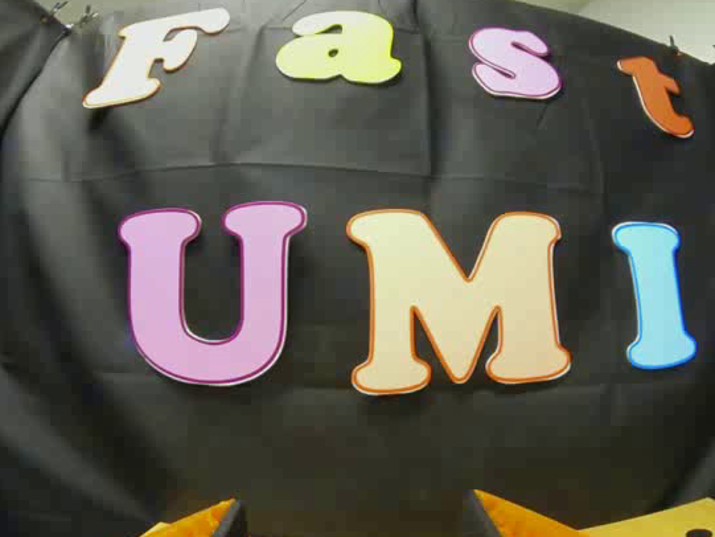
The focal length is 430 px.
distance from the surface at x=349, y=93 to the surface at x=266, y=60 is roughly 187 mm
As the crow flies, the surface at x=255, y=9 to the surface at x=678, y=241 is 992 mm.
The distance between the lens and the surface at x=255, y=9 is 734 mm.
A straight line from the surface at x=578, y=85 to the surface at x=710, y=311 would be 561 mm long.
From the viewpoint of this photo, the surface at x=266, y=60 is 696 mm away.
The camera sees the surface at x=678, y=241 at a depth of 626 mm.
The surface at x=578, y=85 sits 692 mm from the camera.
